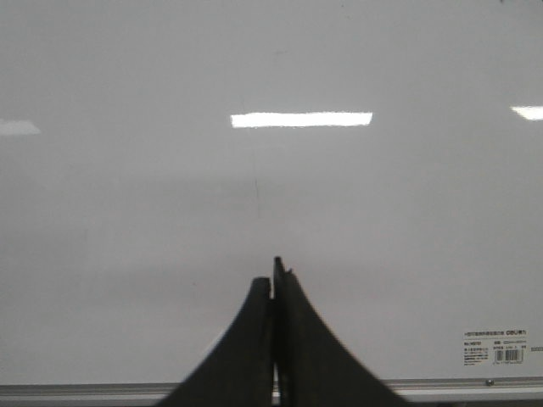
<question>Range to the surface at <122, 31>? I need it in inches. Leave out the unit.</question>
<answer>11.8</answer>
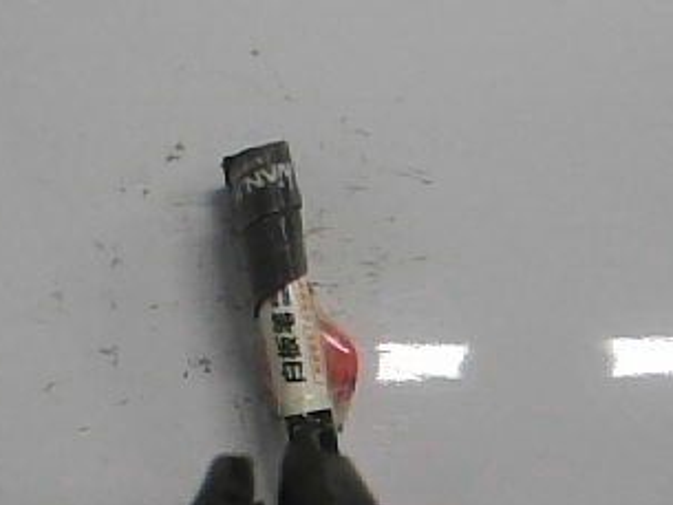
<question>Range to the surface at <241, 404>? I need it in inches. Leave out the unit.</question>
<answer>13.0</answer>
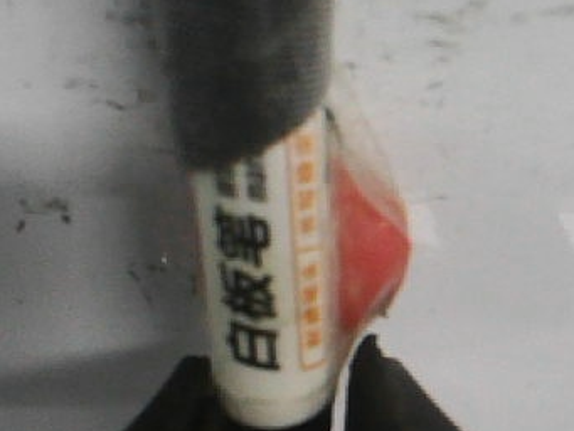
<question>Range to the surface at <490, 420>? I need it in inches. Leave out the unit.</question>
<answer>6.2</answer>
